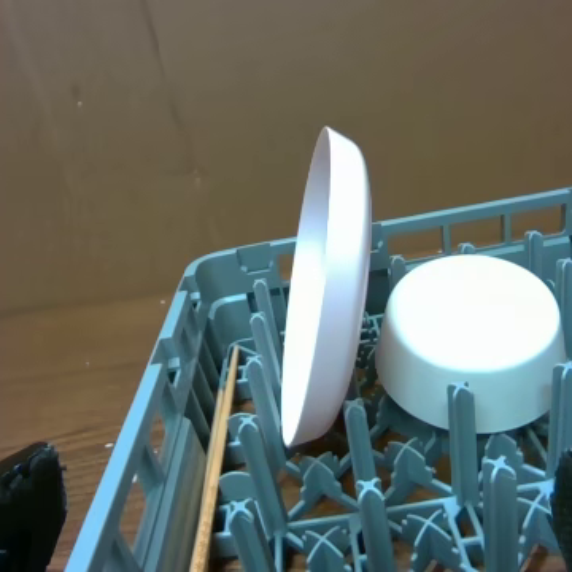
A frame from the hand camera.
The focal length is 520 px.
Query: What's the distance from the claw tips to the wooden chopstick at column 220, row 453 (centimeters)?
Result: 24.9 centimeters from the fingertips.
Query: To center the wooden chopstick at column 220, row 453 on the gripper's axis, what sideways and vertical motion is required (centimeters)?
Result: It's 5.6 centimeters to the left and 16.2 centimeters down in the gripper's frame.
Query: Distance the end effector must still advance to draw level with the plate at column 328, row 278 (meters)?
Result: Estimated 0.127 meters.
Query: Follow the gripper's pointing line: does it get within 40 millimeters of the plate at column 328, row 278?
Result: Yes
